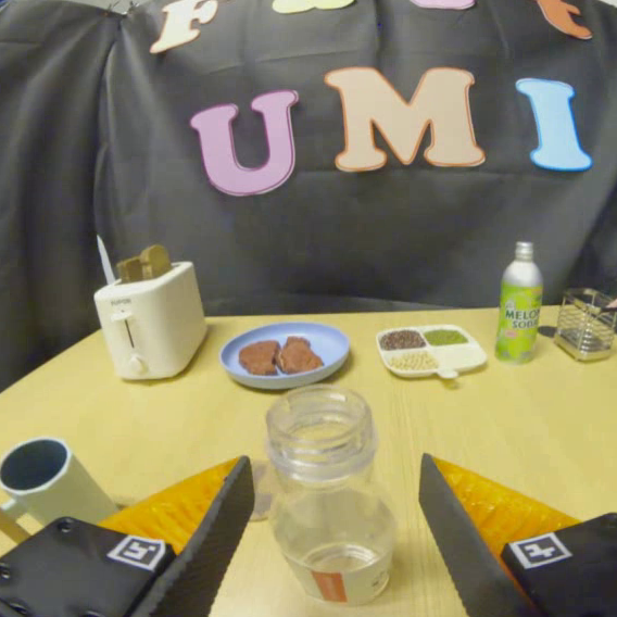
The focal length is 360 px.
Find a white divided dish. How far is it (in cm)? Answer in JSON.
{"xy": [457, 357], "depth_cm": 50.6}
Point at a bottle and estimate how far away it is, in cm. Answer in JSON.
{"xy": [520, 287], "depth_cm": 44.1}
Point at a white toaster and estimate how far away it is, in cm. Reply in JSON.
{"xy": [149, 309], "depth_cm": 47.5}
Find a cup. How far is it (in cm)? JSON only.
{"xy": [583, 336], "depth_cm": 46.9}
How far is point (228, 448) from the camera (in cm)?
35.9
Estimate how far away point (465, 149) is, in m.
0.710
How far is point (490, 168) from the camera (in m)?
0.719
